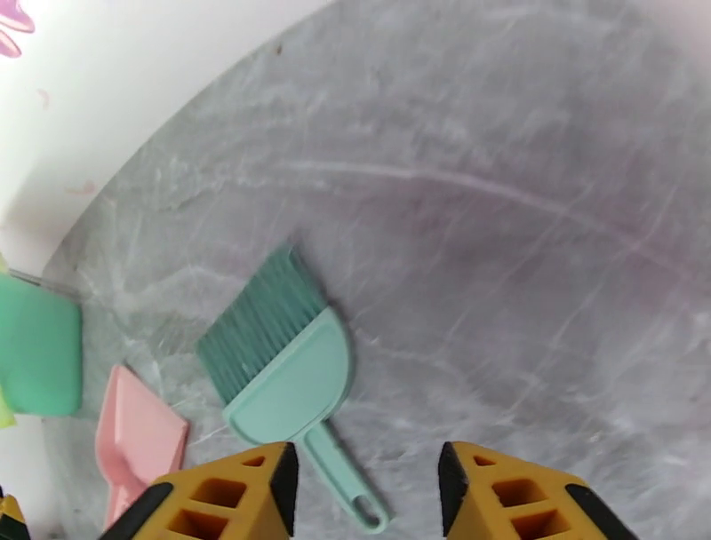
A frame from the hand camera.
farther object (the surface at (104, 464) | the surface at (291, 456)): The surface at (104, 464)
the surface at (405, 208) distance to camera: 24 centimetres
the surface at (331, 235) distance from viewpoint: 26 centimetres
Euclidean the surface at (486, 305)–the surface at (291, 456): 14 centimetres
dist the surface at (420, 393) to the surface at (405, 208): 11 centimetres
